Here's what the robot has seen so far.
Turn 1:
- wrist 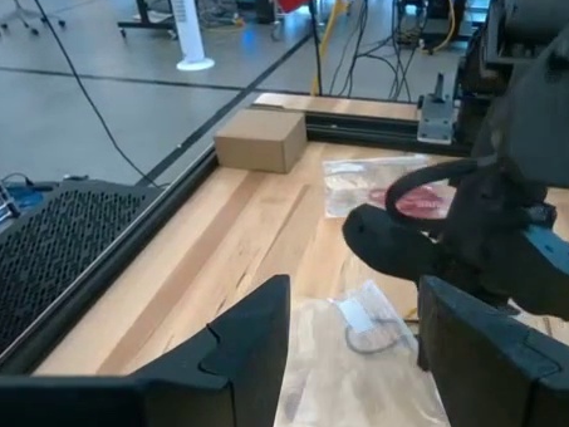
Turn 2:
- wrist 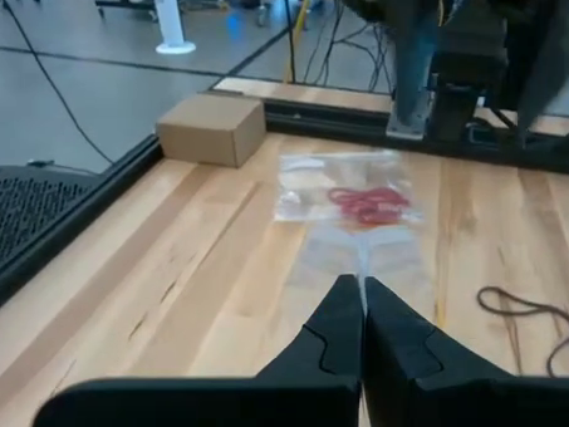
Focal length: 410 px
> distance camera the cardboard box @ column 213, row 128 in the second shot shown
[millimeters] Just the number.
500
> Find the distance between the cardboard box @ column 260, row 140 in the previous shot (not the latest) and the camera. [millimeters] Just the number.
568
